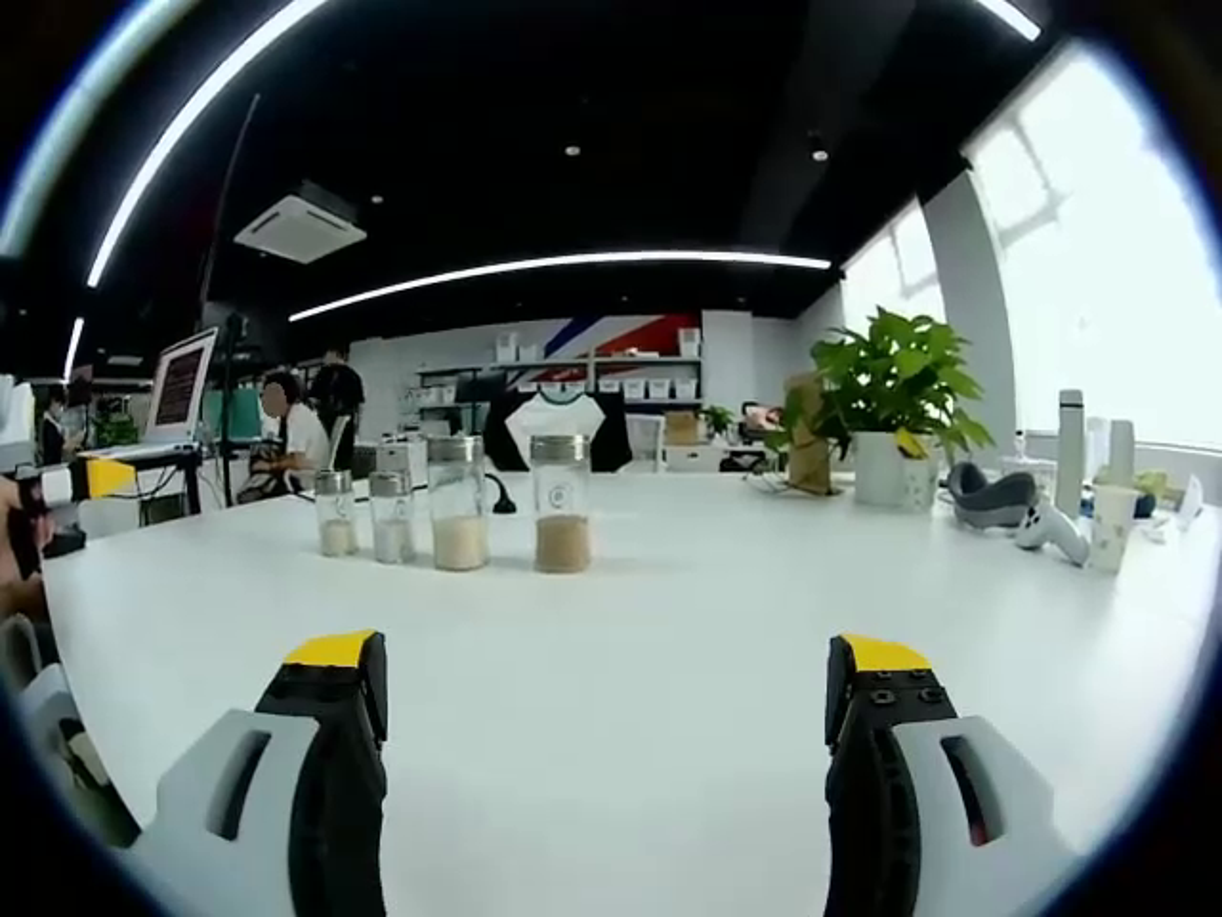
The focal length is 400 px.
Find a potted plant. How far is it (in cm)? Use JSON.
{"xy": [898, 386], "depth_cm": 53.7}
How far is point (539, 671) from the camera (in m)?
0.188
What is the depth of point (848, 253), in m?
3.018
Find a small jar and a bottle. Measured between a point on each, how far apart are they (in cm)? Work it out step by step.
Small jar: pixel (558, 457), depth ≈ 34.1 cm
Bottle: pixel (333, 486), depth ≈ 34.2 cm
Difference in the image plane ≈ 23.9 cm
Depth difference = 34.2 - 34.1 = 0.1 cm
Distance = √(difference in the image plane² + depth difference²) = √(23.9² + 0.1²) = 23.9 cm
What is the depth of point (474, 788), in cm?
10.1
